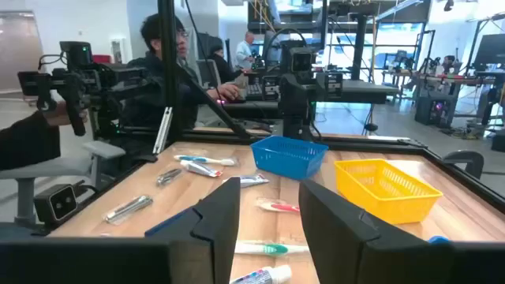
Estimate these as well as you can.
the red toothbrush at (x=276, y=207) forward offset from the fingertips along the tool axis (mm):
280
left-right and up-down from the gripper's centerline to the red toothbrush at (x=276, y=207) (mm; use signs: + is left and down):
(-34, +202)
